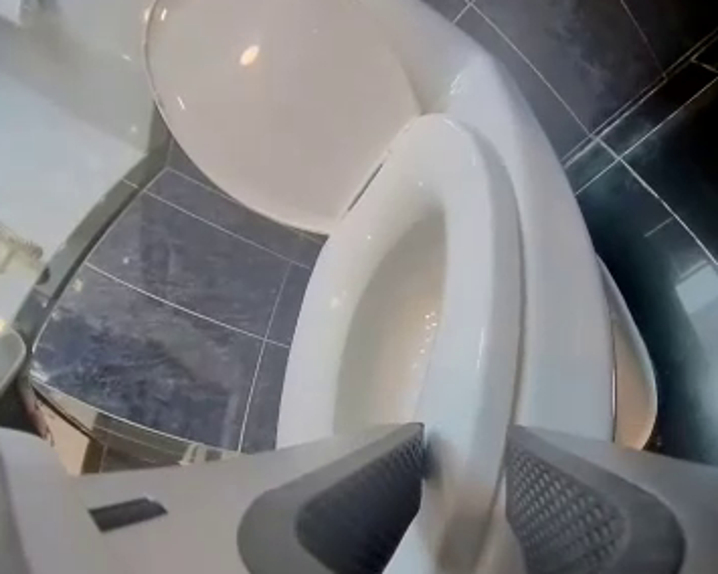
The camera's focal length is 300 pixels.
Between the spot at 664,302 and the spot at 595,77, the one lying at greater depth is the spot at 595,77.
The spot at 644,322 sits 12.8 inches from the camera.
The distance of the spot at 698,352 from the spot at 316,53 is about 25.1 inches.
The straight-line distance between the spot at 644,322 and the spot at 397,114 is 18.5 inches.
